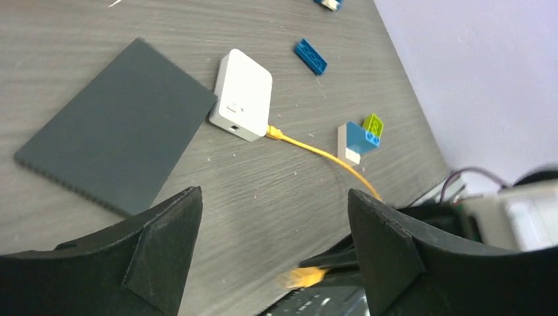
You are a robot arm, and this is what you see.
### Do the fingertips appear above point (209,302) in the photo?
Yes.

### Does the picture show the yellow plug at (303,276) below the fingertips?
Yes.

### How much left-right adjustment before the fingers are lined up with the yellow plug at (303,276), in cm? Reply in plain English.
The off-center distance of the yellow plug at (303,276) from the gripper centerline is 2.0 centimetres to the right.

